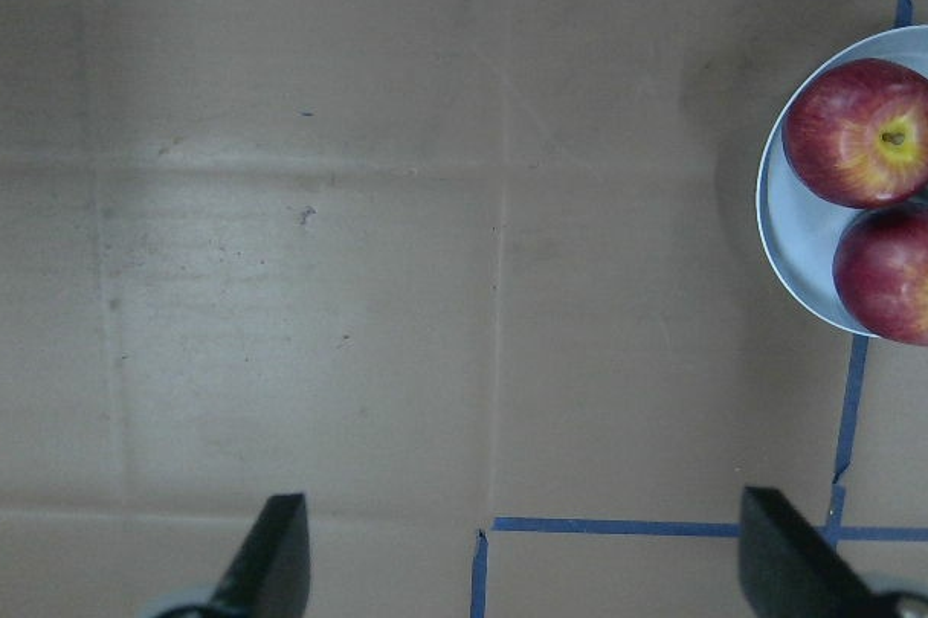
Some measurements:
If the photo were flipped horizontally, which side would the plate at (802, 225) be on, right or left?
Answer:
left
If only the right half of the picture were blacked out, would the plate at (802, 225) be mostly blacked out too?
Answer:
yes
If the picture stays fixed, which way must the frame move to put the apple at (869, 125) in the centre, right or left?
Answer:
right
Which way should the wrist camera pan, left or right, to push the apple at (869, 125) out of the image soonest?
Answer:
left
